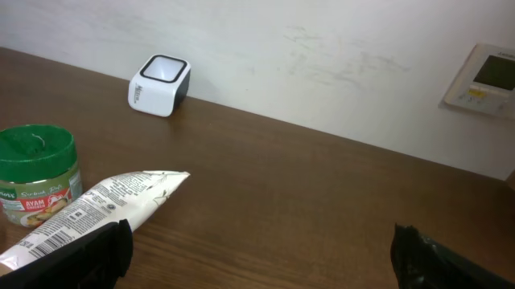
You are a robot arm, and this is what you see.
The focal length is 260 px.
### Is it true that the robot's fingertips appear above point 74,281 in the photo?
Yes.

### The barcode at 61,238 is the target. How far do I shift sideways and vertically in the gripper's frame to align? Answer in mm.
In the gripper frame, pointing the fingers straight at the barcode at 61,238 calls for a shift of 157 millimetres to the left and 85 millimetres down.

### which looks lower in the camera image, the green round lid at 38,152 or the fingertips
The fingertips are lower in the camera image.

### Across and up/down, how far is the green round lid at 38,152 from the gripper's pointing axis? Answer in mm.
Move the gripper 196 millimetres to the left and 33 millimetres down.

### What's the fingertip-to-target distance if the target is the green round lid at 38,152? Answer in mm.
I'd put it at 240 millimetres.

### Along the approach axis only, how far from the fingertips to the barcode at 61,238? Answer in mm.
85 millimetres.

